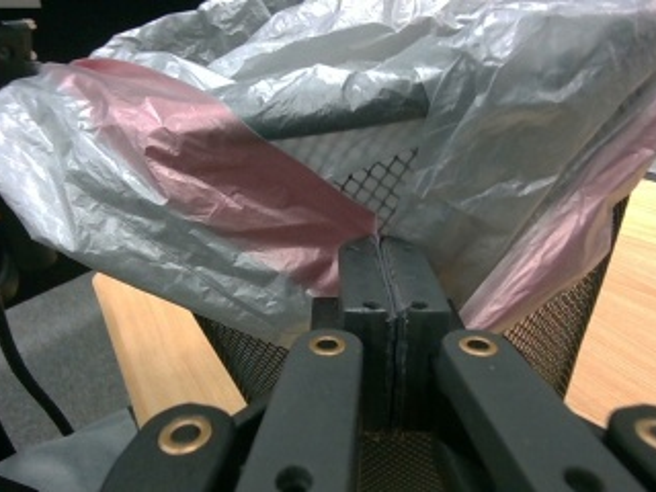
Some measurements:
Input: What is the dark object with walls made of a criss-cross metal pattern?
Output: A mesh container, likely a wastebasket
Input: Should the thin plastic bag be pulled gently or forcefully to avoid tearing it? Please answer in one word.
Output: Gently
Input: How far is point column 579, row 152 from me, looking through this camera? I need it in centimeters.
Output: 10.6 cm
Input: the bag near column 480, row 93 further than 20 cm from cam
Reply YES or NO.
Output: NO
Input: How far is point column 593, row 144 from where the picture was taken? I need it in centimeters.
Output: 10.8 cm
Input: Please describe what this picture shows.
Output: A black gripper with its jaws closed is in front of a translucent plastic bag with pinkish-red stripes, which is draped over a dark mesh container near light wooden surfaces.
